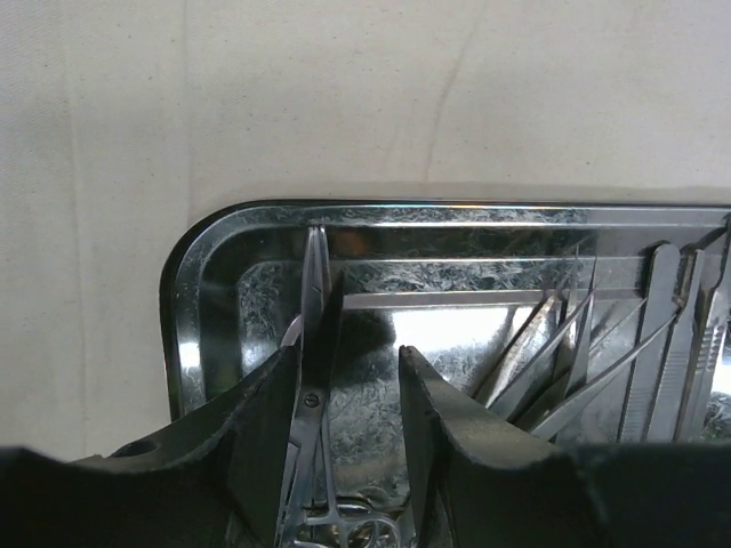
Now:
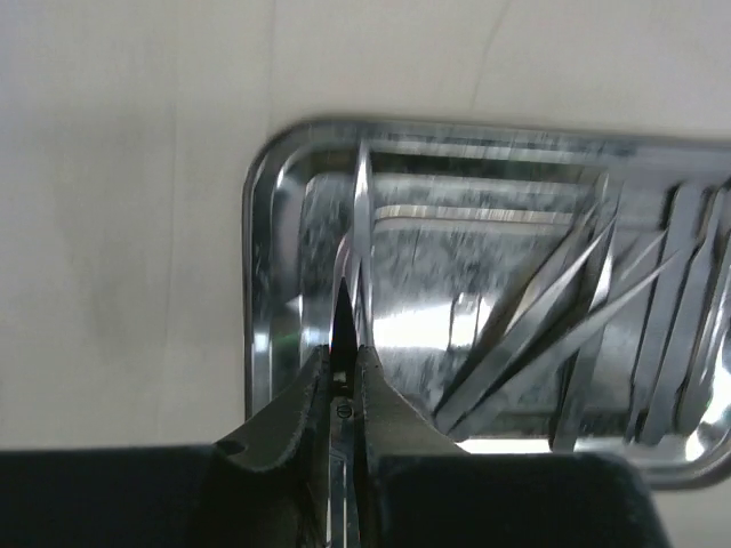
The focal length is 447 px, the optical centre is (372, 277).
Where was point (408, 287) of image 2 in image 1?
[365, 372]
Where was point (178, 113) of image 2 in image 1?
[80, 200]
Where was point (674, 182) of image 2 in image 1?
[652, 243]
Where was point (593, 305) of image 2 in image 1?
[570, 385]
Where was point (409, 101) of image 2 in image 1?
[352, 172]
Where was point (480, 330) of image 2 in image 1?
hidden
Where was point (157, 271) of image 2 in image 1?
[69, 379]
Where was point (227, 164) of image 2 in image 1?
[144, 255]
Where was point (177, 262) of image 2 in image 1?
[93, 367]
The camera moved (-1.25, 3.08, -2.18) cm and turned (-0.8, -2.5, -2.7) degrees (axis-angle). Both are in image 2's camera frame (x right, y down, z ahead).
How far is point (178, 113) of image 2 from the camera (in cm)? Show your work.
Match in image 1: (80, 200)
Lens distortion: small
Corrected for the turn = (80, 200) rotated by (0.8, 2.5, 2.7) degrees = (110, 183)
Disparity in y = 183 - 113 = 70 px
Pixels from centre = 183 - 277 = -94 px
Depth = (focal length × move down - pixels from centre × move ahead) / disparity = (447 × 3.08 - (-94) × (-2.18)) / 70 = (1376.76 - 204.92) / 70 = 1171.84 / 70 = 16.7 cm
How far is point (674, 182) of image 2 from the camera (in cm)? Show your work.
Match in image 1: (652, 243)
Lens distortion: small
Corrected for the turn = (652, 243) rotated by (0.8, 2.5, 2.7) degrees = (682, 250)
Disparity in y = 250 - 182 = 68 px
Pixels from centre = 250 - 277 = -27 px
Depth = (focal length × move down - pixels from centre × move ahead) / disparity = (447 × 3.08 - (-27) × (-2.18)) / 68 = (1376.76 - 58.86) / 68 = 1317.9 / 68 = 19.4 cm
